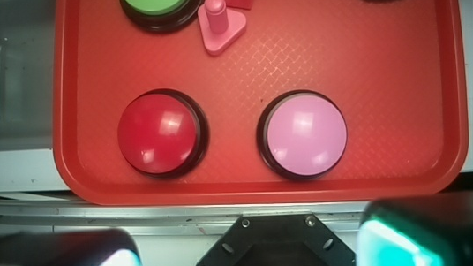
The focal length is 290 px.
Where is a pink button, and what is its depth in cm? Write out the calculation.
Position in the image: (305, 134)
Endpoints: (277, 106), (335, 164)
Size in the image = sqrt((335 - 277)^2 + (164 - 106)^2) = 82 px
Real size ≈ 7.3 cm
Depth = focal length * real size / size in the image = 290 * 7.3 / 82 = 25.8 cm
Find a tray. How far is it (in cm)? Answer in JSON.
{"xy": [400, 102], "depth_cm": 29.4}
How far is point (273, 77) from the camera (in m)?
0.293
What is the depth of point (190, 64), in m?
0.292
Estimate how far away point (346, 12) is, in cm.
29.6
